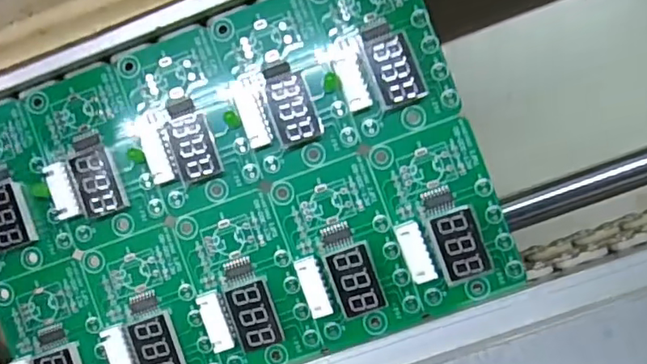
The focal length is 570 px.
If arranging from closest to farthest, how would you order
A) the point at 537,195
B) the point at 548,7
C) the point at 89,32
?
1. the point at 89,32
2. the point at 537,195
3. the point at 548,7

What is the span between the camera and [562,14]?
0.32 metres

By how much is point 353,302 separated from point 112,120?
0.11m

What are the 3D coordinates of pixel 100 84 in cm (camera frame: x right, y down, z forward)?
(-8.2, -3.6, 19.9)

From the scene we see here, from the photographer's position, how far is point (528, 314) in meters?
0.20

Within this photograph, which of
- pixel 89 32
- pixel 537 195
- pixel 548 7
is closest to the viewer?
pixel 89 32

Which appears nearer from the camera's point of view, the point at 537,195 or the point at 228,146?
the point at 228,146

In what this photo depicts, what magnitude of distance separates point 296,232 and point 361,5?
0.274ft

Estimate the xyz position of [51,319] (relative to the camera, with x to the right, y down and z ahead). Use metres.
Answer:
(-0.100, 0.050, 0.195)

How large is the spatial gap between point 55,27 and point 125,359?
0.390 feet

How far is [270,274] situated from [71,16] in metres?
0.11

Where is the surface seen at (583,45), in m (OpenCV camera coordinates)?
(0.131, -0.070, 0.322)

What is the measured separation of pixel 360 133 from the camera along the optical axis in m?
0.20

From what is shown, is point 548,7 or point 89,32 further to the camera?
point 548,7

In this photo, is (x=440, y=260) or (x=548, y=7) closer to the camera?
(x=440, y=260)

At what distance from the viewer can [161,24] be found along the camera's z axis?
0.20 metres

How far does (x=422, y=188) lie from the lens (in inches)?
8.12

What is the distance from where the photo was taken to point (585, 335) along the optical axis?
0.20 metres

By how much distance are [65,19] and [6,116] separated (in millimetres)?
44

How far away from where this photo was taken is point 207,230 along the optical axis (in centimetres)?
20.1

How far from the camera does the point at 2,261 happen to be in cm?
19.3

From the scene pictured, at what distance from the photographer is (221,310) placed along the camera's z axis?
19.4 cm

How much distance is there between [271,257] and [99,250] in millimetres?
63
